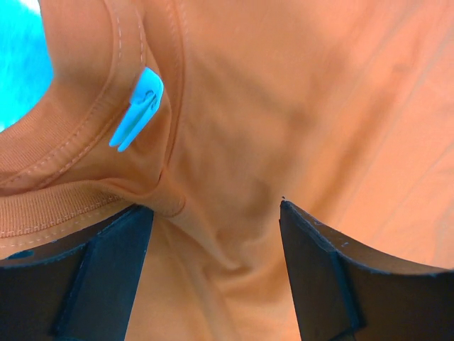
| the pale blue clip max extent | 4 centimeters |
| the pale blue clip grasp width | 1 centimeter |
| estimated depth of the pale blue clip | 12 centimeters |
